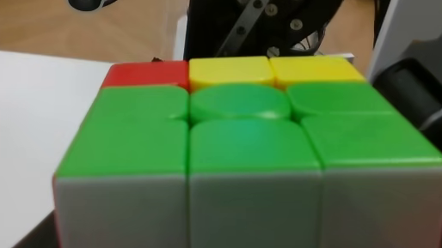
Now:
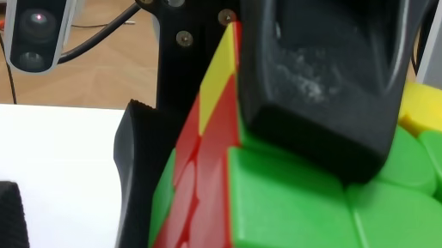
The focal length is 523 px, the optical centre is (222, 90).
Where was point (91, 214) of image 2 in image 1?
hidden
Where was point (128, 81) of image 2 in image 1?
[102, 40]
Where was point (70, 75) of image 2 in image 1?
[45, 30]
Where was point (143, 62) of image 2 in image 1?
[117, 22]
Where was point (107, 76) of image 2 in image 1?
[81, 34]
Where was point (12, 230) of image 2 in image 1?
on the gripper
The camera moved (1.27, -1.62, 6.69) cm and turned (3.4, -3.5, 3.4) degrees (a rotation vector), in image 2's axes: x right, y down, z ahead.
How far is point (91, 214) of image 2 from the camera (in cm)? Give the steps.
In image 1: hidden, so can't triangulate
Estimated depth: about 55.0 cm
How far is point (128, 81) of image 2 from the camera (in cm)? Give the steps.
In image 1: (102, 40)
Lens distortion: small
With the camera's turn undone = (102, 40) rotated by (-3.4, 3.5, -3.4) degrees = (134, 78)
Parallax in x = 134 - 128 = 6 px, too small to triangulate
Estimated depth: about 207.4 cm
